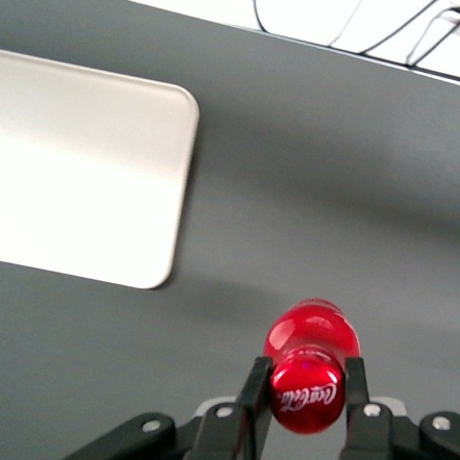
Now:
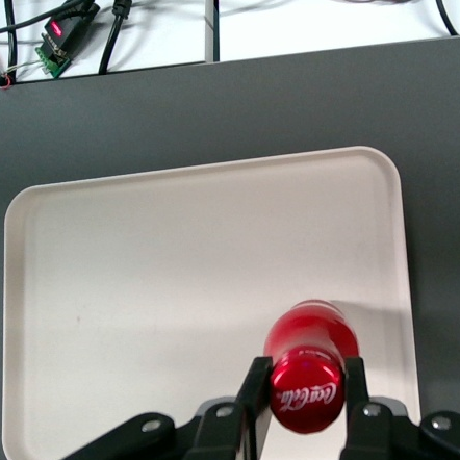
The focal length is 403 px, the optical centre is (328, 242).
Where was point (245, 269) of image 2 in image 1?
[85, 142]
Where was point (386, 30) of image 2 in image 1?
[223, 10]
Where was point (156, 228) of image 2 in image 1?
[28, 96]
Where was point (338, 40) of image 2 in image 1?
[190, 5]
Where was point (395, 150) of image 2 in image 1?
[204, 94]
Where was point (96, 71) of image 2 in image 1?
out of view
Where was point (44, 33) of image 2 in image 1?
out of view
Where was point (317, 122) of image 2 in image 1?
[159, 58]
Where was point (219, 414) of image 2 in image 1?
on the gripper
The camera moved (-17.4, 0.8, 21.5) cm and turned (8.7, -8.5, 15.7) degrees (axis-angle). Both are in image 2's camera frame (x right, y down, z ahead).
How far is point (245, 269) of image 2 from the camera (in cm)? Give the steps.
Same point in image 1: (85, 142)
Lens distortion: small
Corrected for the turn = (85, 142) rotated by (-8.7, 8.5, -15.7) degrees = (154, 265)
Disparity in x = 154 - 245 = -91 px
Pixels from centre = 154 - 328 = -174 px
Depth = (focal length × move right - pixels from centre × move ahead) / disparity = (403 × (-17.4) - (-174) × 21.5) / (-91) = (-7012.2 - (-3741)) / (-91) = -3271.2 / (-91) = 35.9 cm
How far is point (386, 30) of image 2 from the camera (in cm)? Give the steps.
Same point in image 1: (223, 10)
Lens distortion: small
Corrected for the turn = (223, 10) rotated by (-8.7, 8.5, -15.7) degrees = (244, 116)
Disparity in x = 244 - 386 = -142 px
Pixels from centre = 244 - 328 = -84 px
Depth = (focal length × move right - pixels from centre × move ahead) / disparity = (403 × (-17.4) - (-84) × 21.5) / (-142) = (-7012.2 - (-1806)) / (-142) = -5206.2 / (-142) = 36.7 cm
